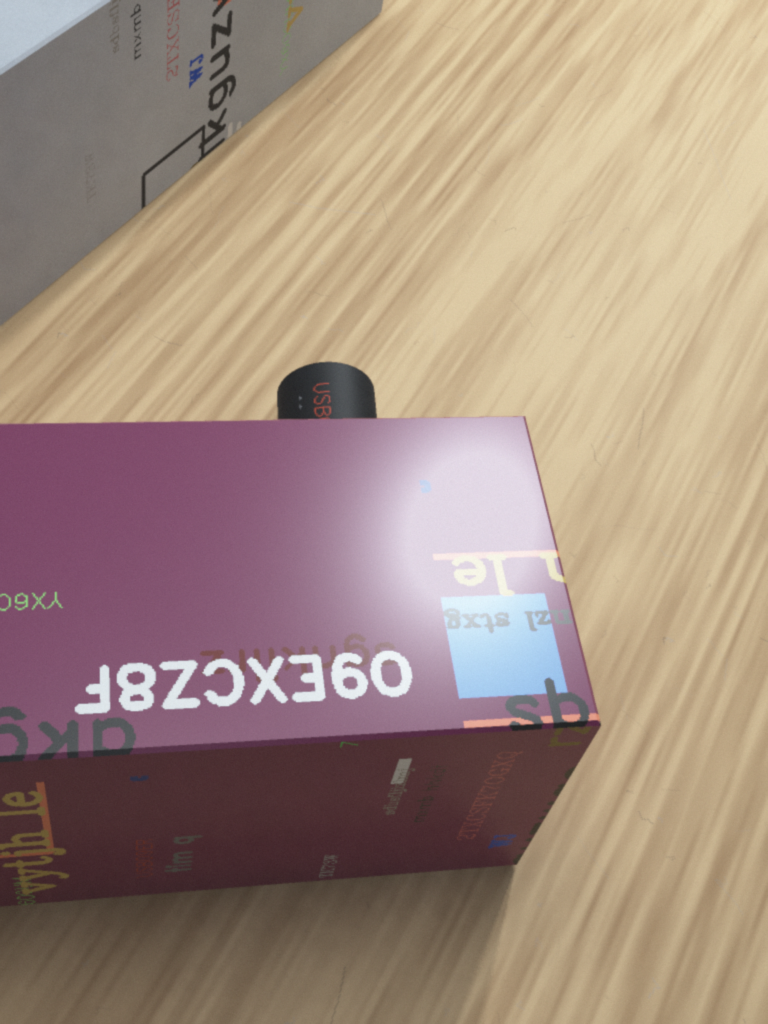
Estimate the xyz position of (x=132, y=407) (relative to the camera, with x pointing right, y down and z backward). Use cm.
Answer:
(-6.8, -2.8, -36.2)

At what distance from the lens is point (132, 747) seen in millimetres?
229

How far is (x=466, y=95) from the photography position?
461 millimetres

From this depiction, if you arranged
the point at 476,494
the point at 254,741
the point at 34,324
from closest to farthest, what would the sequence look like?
the point at 254,741
the point at 476,494
the point at 34,324

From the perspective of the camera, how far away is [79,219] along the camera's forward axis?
1.239ft

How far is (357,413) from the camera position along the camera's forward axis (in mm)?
340

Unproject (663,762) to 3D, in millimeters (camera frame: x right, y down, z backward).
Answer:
(67, 60, -323)

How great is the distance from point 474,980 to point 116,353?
7.54 inches

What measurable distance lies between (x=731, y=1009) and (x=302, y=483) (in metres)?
0.147

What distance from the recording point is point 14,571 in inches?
9.68

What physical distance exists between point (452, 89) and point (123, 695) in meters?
0.296

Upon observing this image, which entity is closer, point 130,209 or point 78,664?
point 78,664

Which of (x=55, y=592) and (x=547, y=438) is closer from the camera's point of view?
(x=55, y=592)

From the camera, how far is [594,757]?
0.321 m

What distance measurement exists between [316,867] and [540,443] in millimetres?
142

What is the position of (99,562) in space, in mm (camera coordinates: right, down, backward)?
(-53, 9, -250)

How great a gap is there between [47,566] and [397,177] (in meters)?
0.228

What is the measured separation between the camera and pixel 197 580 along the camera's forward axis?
0.250 metres

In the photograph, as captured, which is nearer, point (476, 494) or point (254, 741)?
point (254, 741)

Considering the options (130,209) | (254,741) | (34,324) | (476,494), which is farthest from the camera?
(130,209)

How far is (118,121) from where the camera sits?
1.210ft

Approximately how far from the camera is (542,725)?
243 mm

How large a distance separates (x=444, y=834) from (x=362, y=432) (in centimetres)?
8.5
